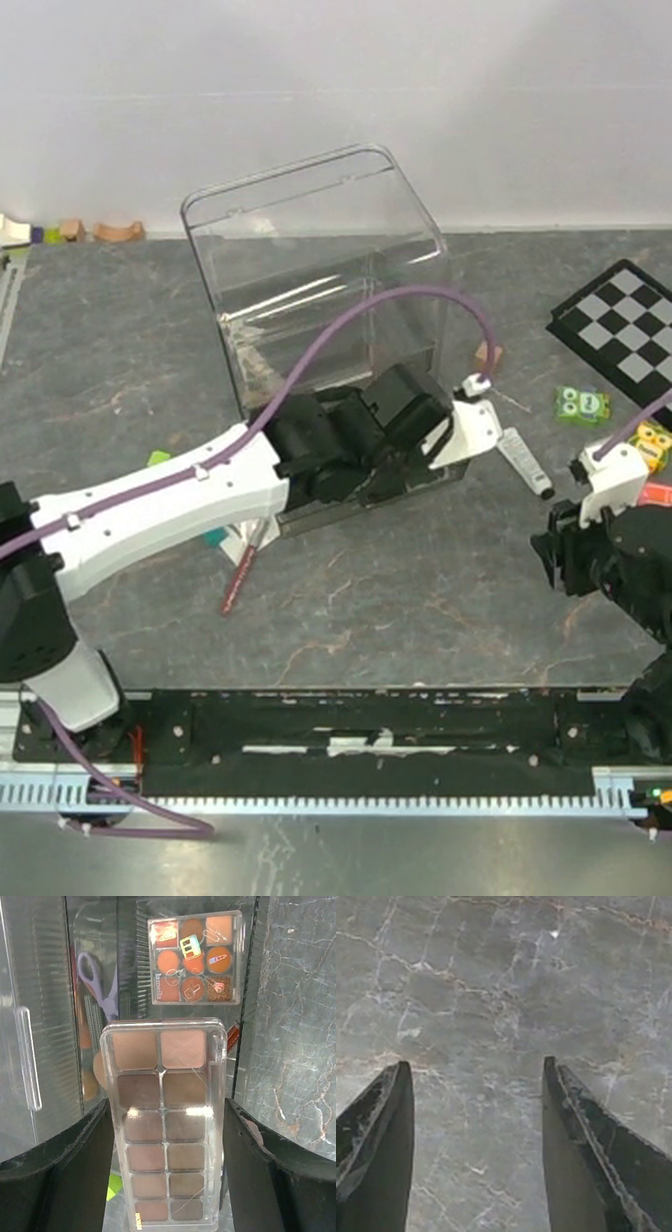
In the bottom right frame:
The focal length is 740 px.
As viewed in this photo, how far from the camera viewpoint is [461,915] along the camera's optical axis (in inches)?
11.63

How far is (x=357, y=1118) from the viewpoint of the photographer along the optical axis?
0.11m

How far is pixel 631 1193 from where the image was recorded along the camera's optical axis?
0.277ft

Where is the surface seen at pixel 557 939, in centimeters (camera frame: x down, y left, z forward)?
(-5.0, -2.1, 29.2)

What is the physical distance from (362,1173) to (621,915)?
222 millimetres

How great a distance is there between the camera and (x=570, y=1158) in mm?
103

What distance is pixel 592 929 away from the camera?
0.956ft

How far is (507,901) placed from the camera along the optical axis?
29.5cm

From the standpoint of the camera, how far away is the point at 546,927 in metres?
0.29

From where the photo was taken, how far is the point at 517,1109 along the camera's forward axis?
289 mm

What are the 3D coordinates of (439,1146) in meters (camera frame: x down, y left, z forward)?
(0.031, 0.025, 0.290)

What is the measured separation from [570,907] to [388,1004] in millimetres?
83

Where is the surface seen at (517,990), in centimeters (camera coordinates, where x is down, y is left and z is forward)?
(-3.0, -0.5, 29.2)

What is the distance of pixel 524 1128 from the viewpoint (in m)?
0.29
